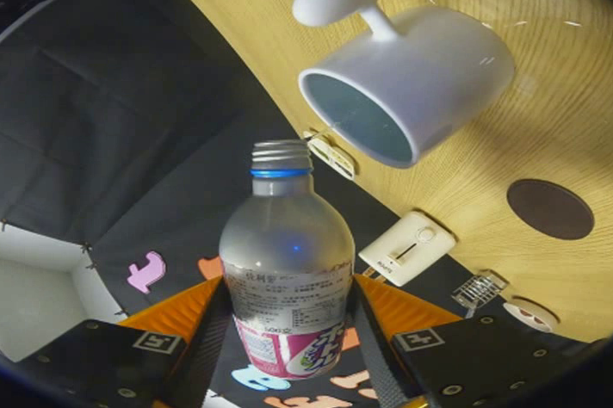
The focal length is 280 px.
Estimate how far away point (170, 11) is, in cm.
50.2
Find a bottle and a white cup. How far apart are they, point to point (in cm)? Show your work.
Bottle: pixel (286, 240), depth ~ 10.5 cm
White cup: pixel (397, 89), depth ~ 9.0 cm
Difference in the image plane ~ 7.5 cm
Depth difference = 10.5 - 9.0 = 1.5 cm
Distance = sqrt(difference in the image plane**2 + depth difference**2) = sqrt(7.5**2 + 1.5**2) = 7.6 cm
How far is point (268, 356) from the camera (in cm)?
11.4
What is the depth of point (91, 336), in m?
0.066
